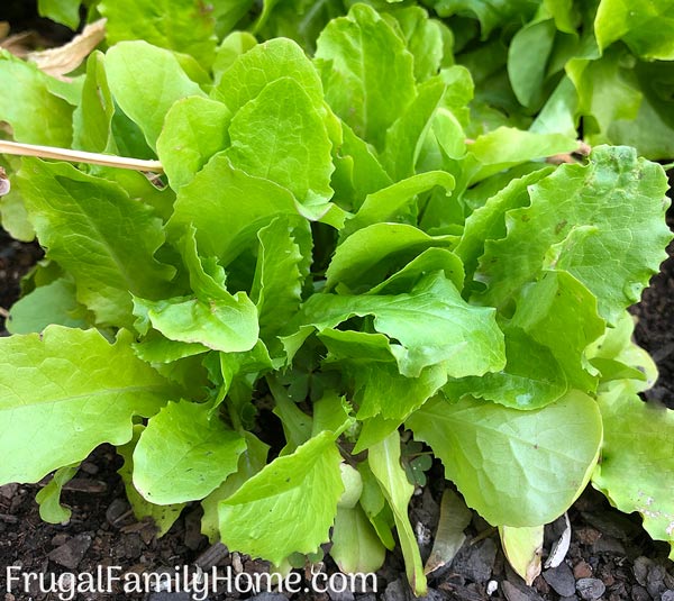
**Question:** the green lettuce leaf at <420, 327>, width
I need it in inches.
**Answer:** around 1.8 inches

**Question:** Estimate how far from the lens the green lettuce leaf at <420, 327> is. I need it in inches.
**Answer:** around 19.1 inches

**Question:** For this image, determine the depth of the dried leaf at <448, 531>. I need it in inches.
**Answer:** around 22.0 inches

